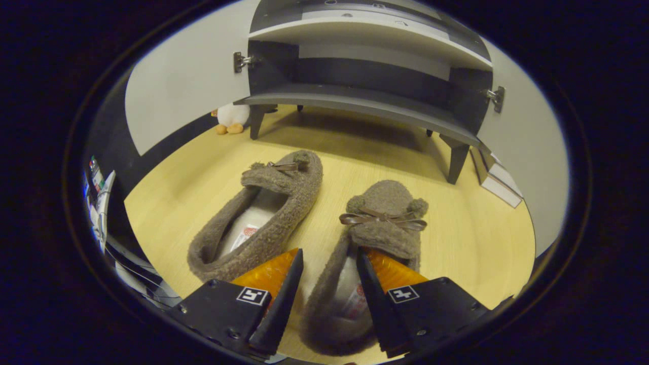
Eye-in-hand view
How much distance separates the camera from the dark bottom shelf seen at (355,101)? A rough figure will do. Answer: 24 cm.
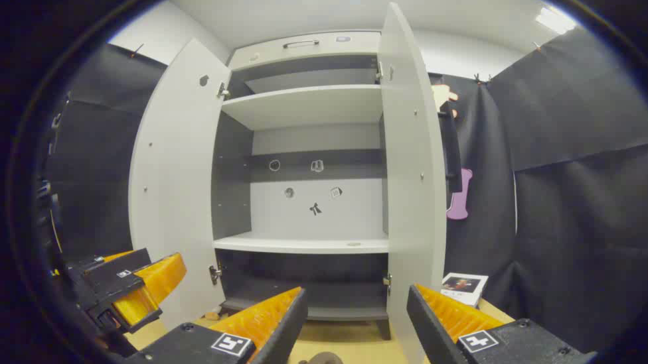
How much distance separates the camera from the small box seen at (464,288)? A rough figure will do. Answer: 52 cm.
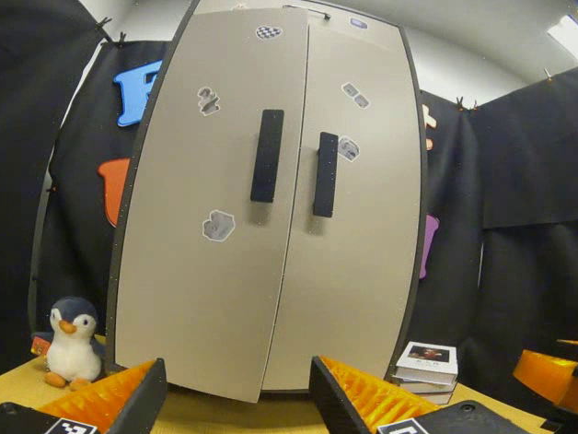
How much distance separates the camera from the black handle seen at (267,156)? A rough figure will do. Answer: 39 cm.
